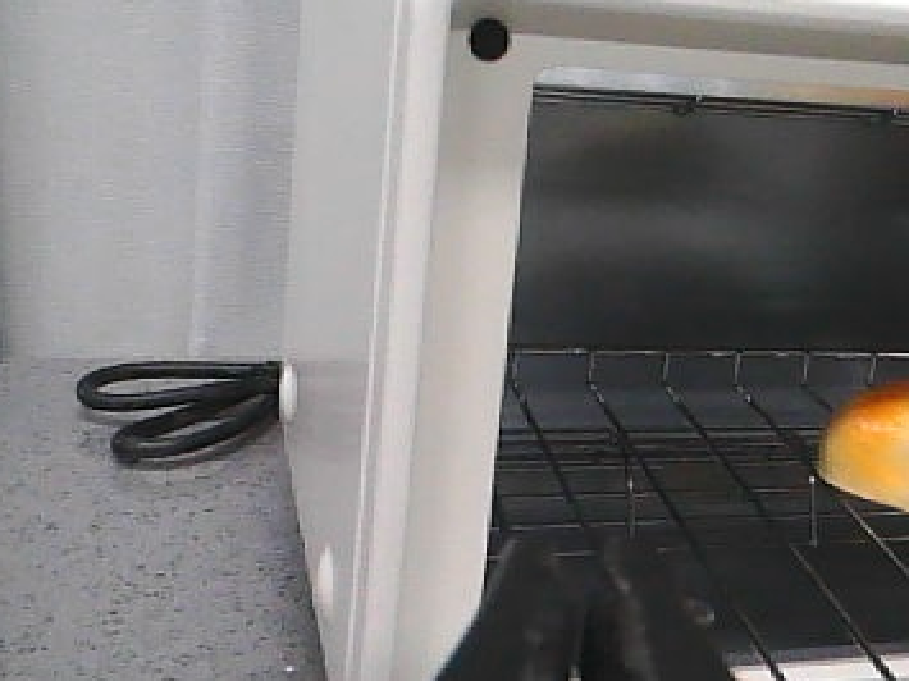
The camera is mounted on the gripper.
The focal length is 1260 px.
| can see the oven | True. |
